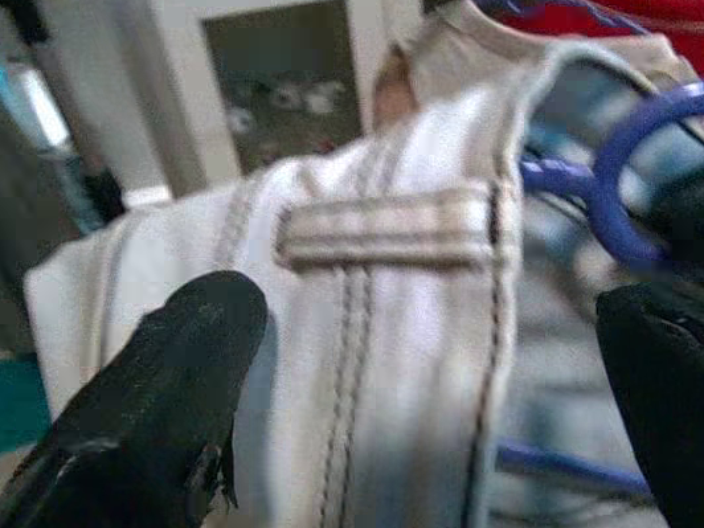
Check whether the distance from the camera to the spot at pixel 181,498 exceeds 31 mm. Yes.
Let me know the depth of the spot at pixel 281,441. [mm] 102
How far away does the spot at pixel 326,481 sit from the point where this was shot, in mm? 98
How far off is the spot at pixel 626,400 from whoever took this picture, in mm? 88
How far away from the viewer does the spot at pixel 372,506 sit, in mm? 94
